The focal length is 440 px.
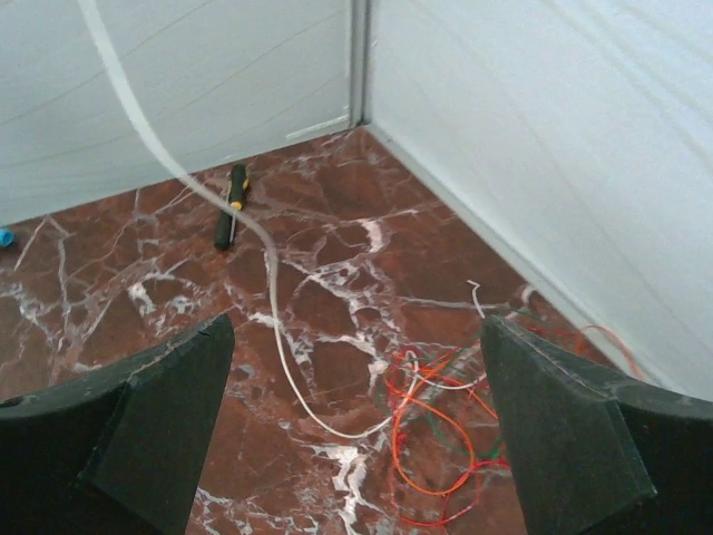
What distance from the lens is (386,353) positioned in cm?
45.5

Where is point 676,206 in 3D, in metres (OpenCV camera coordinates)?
(0.272, -0.055, 0.370)

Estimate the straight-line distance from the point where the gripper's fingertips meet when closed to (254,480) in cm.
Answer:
28.4

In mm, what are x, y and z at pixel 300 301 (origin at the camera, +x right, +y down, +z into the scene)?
(-67, 35, 496)

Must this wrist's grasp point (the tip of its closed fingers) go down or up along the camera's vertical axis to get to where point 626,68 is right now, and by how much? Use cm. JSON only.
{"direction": "up", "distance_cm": 18.7}

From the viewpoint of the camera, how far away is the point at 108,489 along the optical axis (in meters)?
0.08

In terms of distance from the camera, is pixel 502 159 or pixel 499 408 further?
pixel 502 159

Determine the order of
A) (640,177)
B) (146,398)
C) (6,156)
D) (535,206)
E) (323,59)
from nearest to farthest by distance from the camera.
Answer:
1. (146,398)
2. (640,177)
3. (535,206)
4. (6,156)
5. (323,59)

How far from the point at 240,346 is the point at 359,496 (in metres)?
0.19

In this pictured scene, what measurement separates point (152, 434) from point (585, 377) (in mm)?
91

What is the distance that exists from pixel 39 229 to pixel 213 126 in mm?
277

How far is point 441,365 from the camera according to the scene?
44.8 centimetres

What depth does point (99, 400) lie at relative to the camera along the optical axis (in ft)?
0.25

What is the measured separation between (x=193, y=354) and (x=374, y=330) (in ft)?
1.20

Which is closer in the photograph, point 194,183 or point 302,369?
point 302,369

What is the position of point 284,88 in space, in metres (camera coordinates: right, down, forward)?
(-0.118, -0.288, 0.689)

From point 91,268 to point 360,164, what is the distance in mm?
391

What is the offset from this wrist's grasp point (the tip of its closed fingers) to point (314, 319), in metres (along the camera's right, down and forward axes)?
(-0.043, 0.035, 0.331)

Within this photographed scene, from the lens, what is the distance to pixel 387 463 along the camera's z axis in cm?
38.2

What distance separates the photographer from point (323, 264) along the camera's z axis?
533 mm

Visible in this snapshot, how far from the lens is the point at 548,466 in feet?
0.25

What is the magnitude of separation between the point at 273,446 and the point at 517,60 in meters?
0.45

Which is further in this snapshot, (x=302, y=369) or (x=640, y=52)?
(x=302, y=369)

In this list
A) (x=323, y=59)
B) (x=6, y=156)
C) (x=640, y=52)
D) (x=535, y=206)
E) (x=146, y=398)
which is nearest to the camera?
(x=146, y=398)

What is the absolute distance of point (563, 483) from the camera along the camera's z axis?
72mm

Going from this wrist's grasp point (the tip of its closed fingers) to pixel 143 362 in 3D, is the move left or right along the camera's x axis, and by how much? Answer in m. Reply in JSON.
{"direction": "left", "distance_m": 0.043}

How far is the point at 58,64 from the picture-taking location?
0.52 meters
